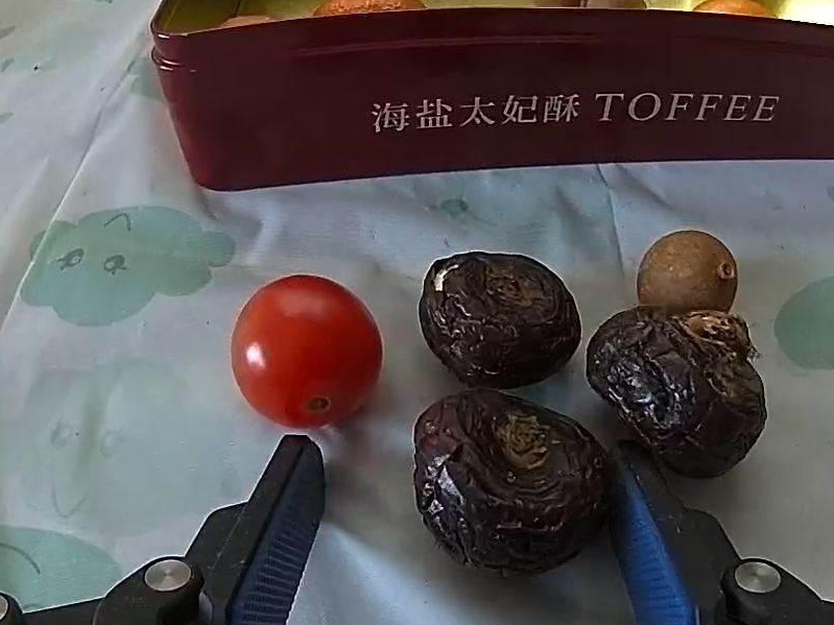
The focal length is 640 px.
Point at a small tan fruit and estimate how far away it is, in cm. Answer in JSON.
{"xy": [686, 271], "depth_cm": 13.3}
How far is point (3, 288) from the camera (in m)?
0.152
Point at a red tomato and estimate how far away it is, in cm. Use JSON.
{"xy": [303, 342], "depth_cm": 11.8}
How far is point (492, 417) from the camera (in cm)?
11.0
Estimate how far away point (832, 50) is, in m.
0.161
